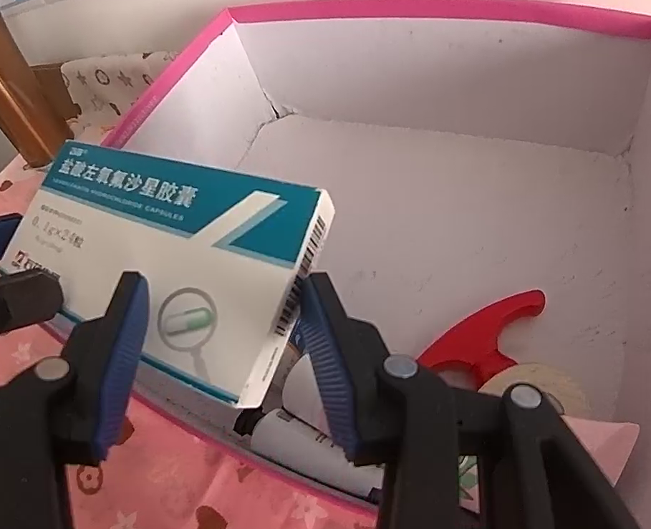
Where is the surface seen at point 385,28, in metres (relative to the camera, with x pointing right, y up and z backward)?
(0.043, 0.139, -0.240)

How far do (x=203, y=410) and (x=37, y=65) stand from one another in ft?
1.820

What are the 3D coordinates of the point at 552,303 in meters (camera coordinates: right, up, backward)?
(0.124, -0.026, -0.218)

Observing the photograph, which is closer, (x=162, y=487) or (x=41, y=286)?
(x=41, y=286)

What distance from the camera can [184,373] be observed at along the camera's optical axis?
0.386 feet

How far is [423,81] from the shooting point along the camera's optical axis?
265 mm

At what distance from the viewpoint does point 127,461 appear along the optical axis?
217mm

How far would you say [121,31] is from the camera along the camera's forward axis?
383 millimetres

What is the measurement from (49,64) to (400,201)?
1.781 feet

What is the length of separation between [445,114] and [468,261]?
0.105 m

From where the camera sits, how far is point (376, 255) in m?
0.260

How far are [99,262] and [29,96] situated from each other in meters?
0.362

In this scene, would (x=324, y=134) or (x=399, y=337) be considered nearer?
(x=399, y=337)

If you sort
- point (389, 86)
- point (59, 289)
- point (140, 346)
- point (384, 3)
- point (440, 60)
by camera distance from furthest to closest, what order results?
point (389, 86), point (440, 60), point (384, 3), point (59, 289), point (140, 346)

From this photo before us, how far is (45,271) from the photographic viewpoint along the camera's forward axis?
119 mm

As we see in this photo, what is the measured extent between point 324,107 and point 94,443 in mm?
299

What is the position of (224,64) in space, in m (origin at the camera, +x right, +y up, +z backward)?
(-0.068, 0.139, -0.280)

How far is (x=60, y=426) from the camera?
6.5cm

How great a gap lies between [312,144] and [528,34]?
17.6 centimetres

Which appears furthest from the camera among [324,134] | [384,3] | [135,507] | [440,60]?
[324,134]

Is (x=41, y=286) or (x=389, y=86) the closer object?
(x=41, y=286)

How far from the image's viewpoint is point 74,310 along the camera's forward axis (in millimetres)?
130

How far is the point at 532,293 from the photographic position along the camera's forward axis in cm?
20.8
